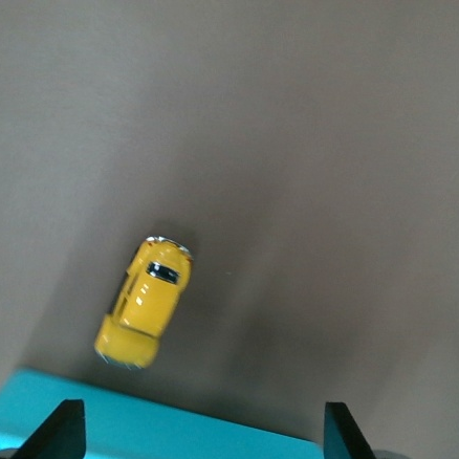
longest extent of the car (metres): 0.102
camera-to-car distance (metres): 0.288
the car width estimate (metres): 0.042
